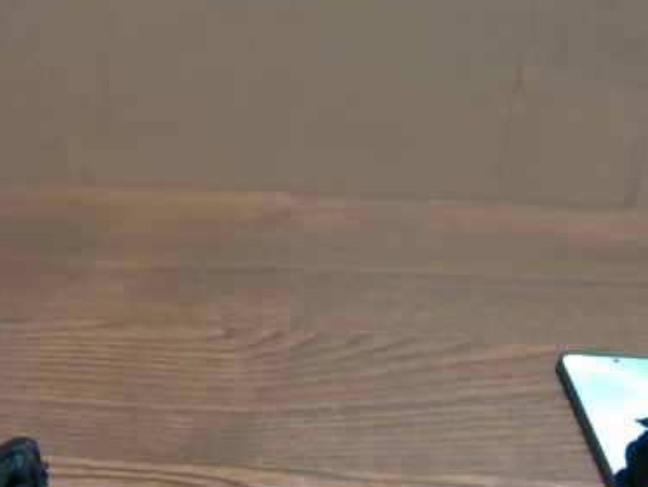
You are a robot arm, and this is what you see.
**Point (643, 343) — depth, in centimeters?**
39.8 centimeters.

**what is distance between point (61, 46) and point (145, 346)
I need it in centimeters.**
35.4 centimeters.

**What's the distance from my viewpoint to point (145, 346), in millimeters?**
383 millimeters.

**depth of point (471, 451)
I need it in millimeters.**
309 millimeters.

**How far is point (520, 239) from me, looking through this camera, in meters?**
0.536 meters.

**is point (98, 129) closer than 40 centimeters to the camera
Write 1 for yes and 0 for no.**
0

